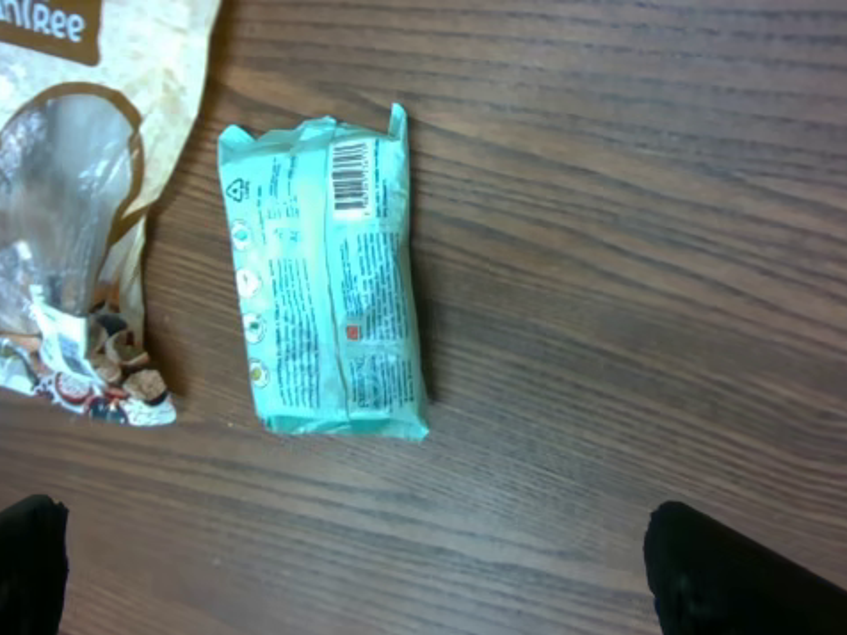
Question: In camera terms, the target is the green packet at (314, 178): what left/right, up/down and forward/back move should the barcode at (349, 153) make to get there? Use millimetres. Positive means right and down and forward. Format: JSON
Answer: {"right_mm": -13, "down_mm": 8, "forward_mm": 3}

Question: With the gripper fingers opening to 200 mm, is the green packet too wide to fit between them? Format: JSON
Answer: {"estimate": false}

